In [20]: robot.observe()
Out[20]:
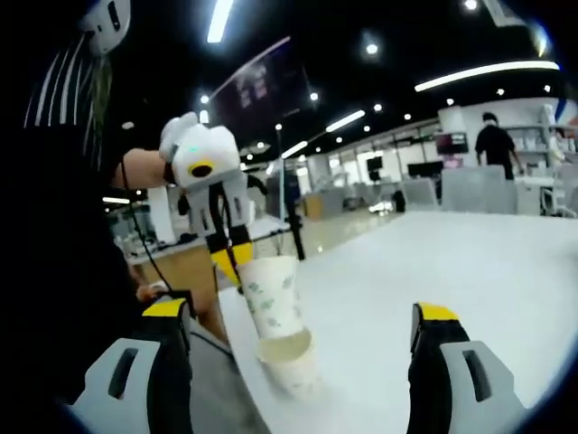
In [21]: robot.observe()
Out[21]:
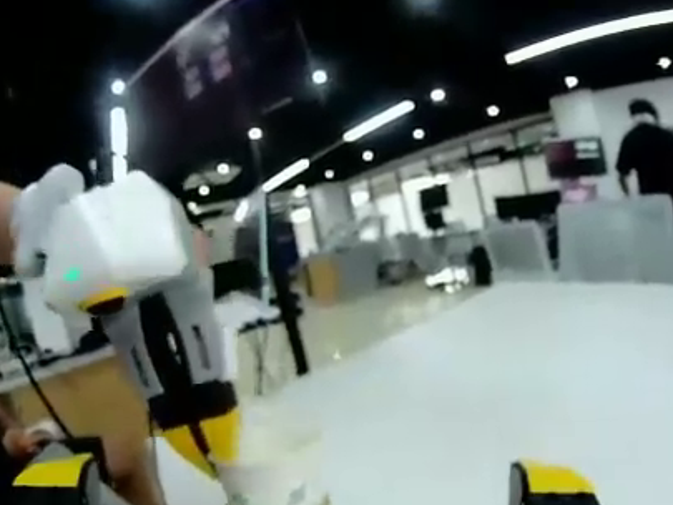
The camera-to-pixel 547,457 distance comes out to 28.8 cm.
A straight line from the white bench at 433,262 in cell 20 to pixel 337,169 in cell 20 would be 524.2 cm long.
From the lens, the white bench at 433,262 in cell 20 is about 45.4 cm away.
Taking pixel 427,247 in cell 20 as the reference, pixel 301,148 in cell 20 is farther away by 475.8 cm.
